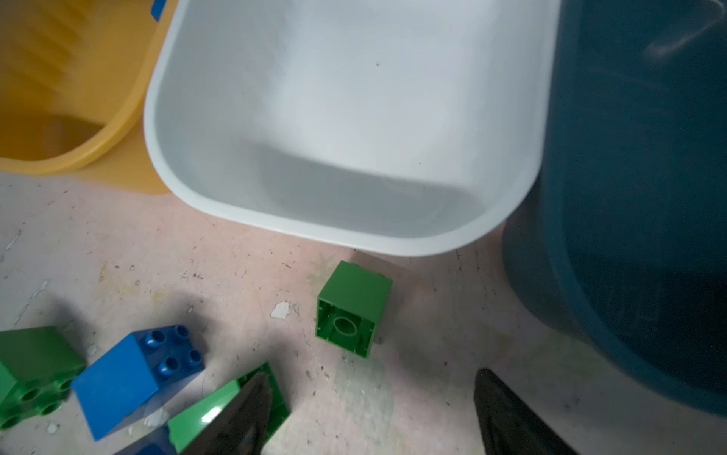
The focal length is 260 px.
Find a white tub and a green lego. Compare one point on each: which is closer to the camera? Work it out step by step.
White tub: pixel (344, 122), depth ~ 16.9 cm
Green lego: pixel (354, 294), depth ~ 13.0 cm
Compare the depths: 13.0 < 16.9
Closer: green lego
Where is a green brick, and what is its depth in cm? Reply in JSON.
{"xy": [187, 424], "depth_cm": 12.2}
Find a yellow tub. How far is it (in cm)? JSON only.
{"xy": [79, 49], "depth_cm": 19.8}
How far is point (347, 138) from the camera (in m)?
0.167
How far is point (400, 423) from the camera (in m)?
0.140
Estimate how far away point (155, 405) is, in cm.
14.3
